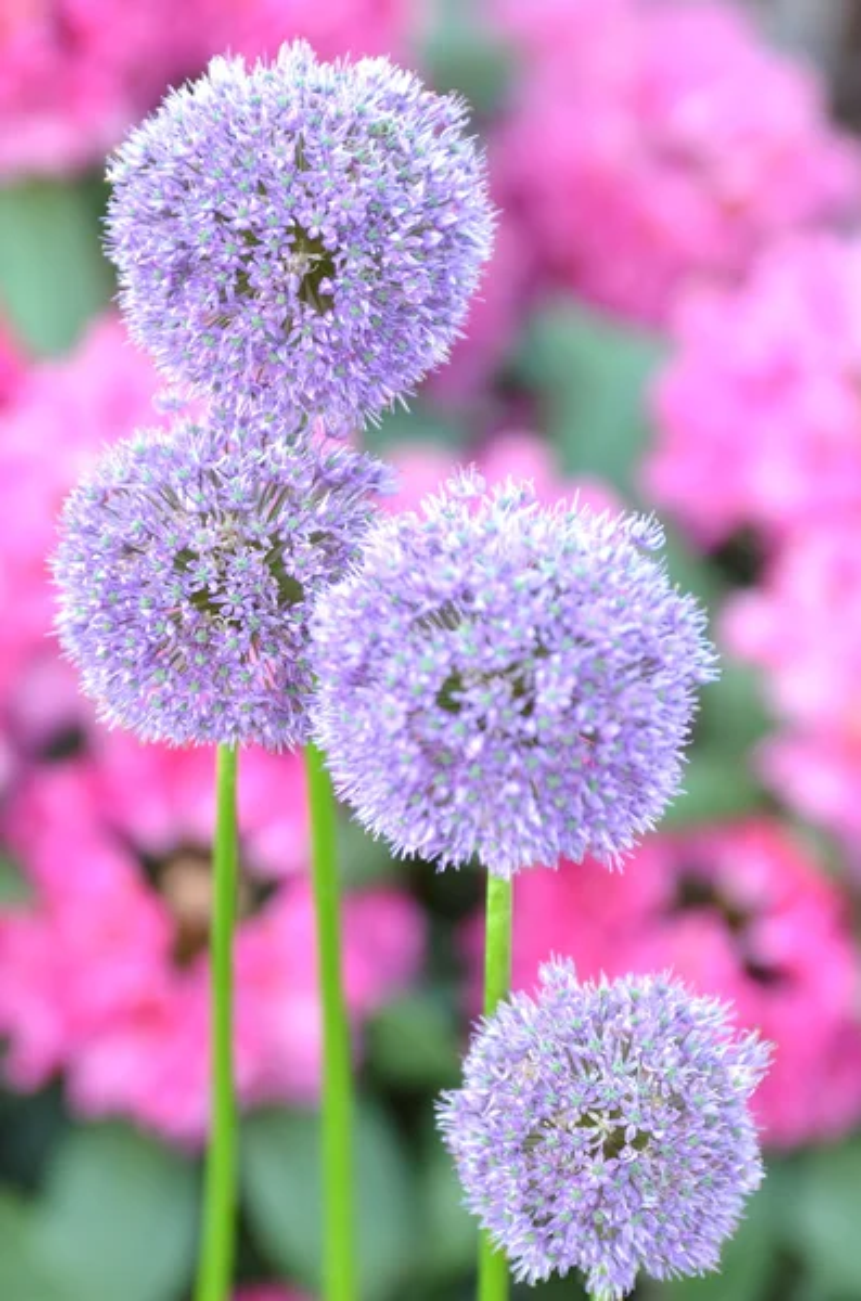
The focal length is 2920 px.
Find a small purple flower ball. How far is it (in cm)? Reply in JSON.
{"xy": [508, 681], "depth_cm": 70.5}
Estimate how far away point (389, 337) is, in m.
0.740
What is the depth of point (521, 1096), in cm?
72.6
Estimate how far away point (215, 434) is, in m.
0.742
